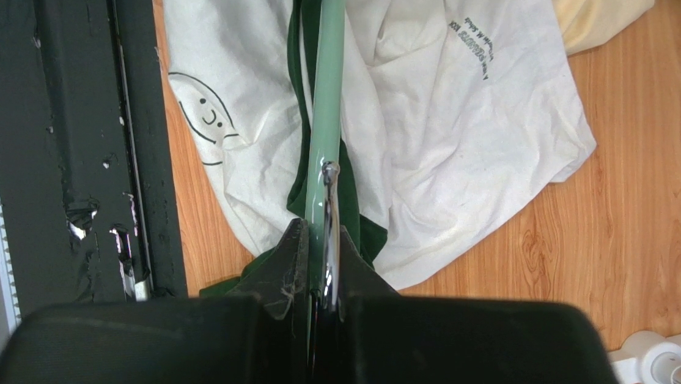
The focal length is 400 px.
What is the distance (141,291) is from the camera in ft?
1.232

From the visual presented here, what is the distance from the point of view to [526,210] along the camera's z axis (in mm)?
426

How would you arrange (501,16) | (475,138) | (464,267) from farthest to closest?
(464,267)
(475,138)
(501,16)

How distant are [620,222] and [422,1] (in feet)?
1.054

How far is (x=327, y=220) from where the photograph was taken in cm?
12.5

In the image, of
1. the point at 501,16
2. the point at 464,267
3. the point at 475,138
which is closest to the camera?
the point at 501,16

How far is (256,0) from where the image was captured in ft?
1.069

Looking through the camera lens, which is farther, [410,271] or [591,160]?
[591,160]

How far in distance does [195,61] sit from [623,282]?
1.643ft

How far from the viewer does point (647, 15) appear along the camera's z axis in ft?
1.389

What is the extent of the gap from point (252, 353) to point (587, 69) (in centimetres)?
48.8

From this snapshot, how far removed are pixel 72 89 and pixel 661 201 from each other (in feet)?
2.029

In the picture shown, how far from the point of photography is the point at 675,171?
447 mm

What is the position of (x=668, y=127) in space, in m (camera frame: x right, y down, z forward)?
(0.356, -0.071, 0.440)

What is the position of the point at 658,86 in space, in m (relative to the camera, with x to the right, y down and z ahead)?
(0.341, -0.113, 0.434)

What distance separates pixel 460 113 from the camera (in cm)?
38.0

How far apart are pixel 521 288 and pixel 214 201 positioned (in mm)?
337

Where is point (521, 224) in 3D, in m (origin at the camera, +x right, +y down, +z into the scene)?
(0.192, 0.034, 0.427)

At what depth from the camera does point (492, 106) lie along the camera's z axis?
391 mm

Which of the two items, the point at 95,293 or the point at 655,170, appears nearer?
the point at 95,293

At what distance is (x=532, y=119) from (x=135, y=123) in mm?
387

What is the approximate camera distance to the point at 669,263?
18.04 inches

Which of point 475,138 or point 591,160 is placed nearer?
point 475,138
